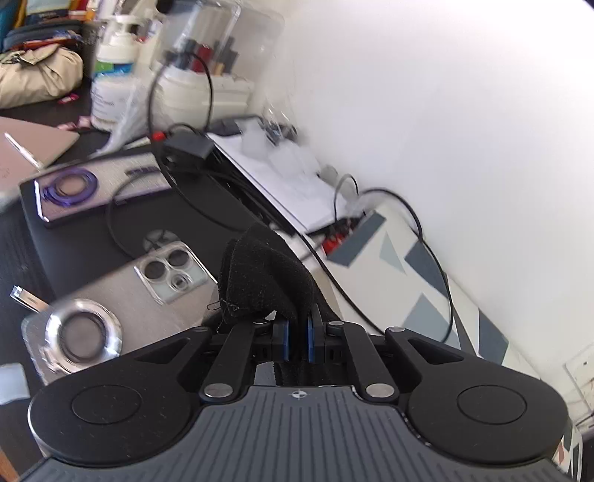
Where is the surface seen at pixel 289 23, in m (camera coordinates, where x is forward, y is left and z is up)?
(0.414, 0.014, 0.425)

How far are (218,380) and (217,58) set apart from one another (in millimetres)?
481

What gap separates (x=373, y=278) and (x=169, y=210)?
24.5 cm

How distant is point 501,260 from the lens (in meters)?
0.374

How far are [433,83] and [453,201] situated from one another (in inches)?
7.62

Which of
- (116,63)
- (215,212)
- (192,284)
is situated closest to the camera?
(192,284)

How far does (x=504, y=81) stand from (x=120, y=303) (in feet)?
1.757

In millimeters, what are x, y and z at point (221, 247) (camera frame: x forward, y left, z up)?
(262, 73, -5)

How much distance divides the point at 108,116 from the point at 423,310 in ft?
1.861

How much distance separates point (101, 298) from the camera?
0.522 feet

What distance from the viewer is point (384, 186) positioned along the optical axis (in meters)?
0.451

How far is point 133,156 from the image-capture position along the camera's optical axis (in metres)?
0.275

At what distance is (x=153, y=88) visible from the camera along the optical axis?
1.175 feet

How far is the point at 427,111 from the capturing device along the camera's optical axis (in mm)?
366

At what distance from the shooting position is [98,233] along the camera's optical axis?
0.657 feet

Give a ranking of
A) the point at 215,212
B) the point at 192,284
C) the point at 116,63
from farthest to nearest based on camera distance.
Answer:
the point at 116,63 > the point at 215,212 > the point at 192,284

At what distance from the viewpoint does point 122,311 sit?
0.531ft

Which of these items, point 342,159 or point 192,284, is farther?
point 342,159

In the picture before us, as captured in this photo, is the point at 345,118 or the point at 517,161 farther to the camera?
the point at 345,118

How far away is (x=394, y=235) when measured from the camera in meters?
0.408

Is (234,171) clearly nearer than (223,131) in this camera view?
Yes

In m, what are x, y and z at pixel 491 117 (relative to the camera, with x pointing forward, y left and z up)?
(0.312, -0.296, 0.190)

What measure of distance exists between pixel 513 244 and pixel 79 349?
0.551 metres
